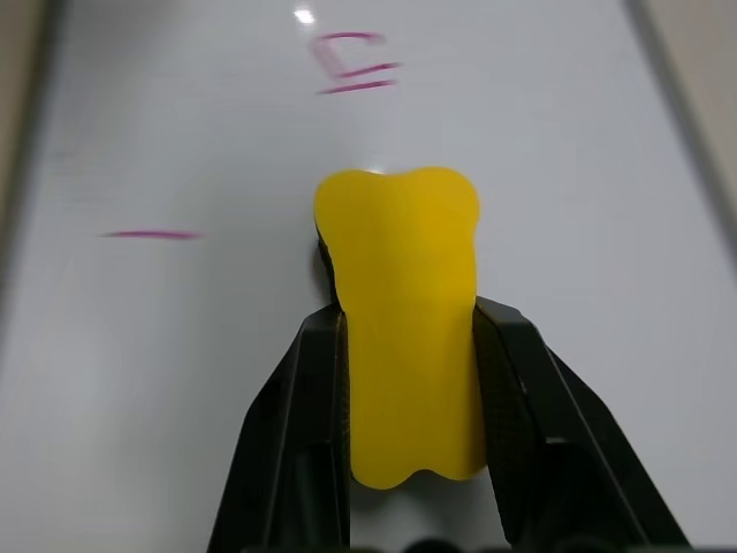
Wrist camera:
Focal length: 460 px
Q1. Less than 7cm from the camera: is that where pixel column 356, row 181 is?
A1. no

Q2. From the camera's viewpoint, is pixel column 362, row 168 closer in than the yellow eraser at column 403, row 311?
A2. no

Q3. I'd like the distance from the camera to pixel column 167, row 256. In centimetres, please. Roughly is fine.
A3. The depth is 11cm.

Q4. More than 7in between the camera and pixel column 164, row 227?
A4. no

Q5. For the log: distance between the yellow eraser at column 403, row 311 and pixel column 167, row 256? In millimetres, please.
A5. Looks like 61mm.

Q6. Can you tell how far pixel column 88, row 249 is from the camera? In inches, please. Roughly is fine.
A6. About 4in.

